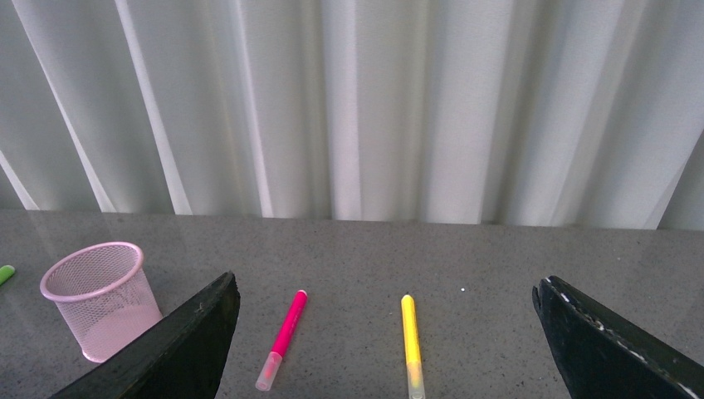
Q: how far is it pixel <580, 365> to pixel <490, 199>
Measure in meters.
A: 0.600 m
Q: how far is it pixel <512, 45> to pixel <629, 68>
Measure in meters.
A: 0.177 m
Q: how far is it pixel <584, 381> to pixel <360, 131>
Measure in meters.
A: 0.503 m
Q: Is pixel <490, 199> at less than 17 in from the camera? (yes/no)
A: no
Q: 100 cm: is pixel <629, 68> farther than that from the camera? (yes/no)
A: no
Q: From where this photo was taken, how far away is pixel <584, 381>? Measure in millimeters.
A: 82 mm
